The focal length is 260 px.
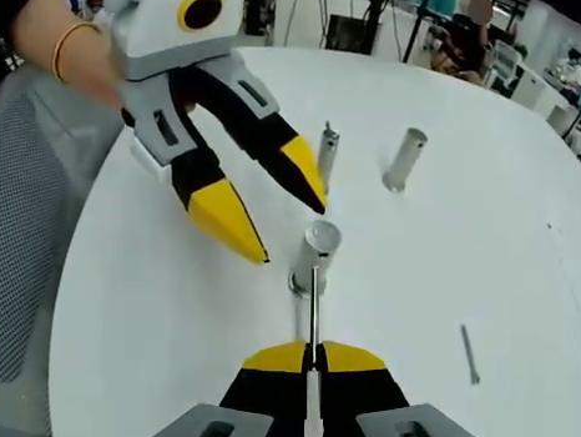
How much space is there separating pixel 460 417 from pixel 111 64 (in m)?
0.34

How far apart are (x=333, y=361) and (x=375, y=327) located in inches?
3.64

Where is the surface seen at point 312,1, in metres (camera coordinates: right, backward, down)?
(0.137, -1.425, -1.555)

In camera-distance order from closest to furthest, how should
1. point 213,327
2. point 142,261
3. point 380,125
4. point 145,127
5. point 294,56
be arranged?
point 145,127, point 213,327, point 142,261, point 380,125, point 294,56

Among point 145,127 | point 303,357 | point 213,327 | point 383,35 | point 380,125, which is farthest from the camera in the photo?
point 383,35

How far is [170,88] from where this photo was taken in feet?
0.42

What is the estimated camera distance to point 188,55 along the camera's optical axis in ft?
0.42

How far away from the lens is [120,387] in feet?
0.41

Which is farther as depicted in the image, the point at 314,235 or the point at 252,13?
the point at 252,13

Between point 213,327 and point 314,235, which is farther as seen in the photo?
point 213,327

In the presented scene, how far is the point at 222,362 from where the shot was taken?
0.15 metres

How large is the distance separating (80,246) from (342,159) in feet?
0.90

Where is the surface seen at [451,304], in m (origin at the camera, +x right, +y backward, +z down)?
(0.132, -0.180, 0.070)

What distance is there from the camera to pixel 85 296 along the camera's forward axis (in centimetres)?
15.8

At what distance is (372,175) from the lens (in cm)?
25.9

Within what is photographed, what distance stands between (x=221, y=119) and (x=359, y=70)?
388mm

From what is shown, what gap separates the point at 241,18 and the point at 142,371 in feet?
0.77

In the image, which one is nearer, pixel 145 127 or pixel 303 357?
pixel 303 357

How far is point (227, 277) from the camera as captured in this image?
183mm

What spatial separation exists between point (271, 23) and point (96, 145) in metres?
3.48

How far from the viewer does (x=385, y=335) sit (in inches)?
6.49

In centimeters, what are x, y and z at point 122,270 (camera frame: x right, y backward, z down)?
(-13.3, -17.7, 4.0)

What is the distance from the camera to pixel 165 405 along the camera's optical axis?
124mm
